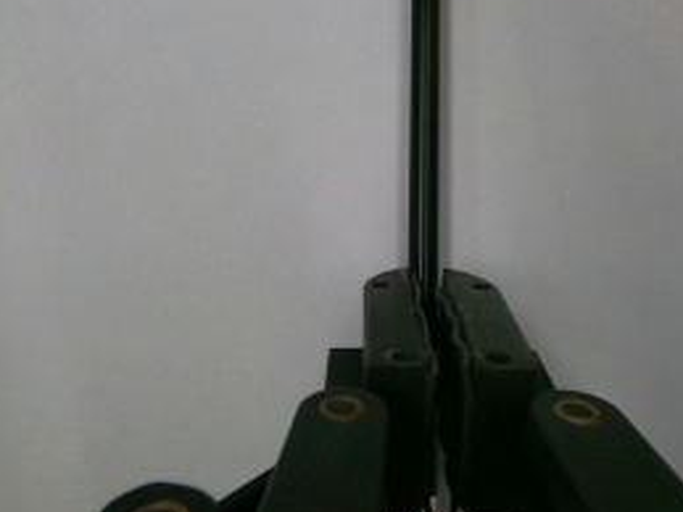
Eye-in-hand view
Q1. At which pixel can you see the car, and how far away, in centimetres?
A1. can't see any car

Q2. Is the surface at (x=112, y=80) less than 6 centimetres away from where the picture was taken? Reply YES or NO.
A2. NO

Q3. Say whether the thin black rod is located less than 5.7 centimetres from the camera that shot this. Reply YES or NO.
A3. NO

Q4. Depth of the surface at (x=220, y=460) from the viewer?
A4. 13.3 centimetres

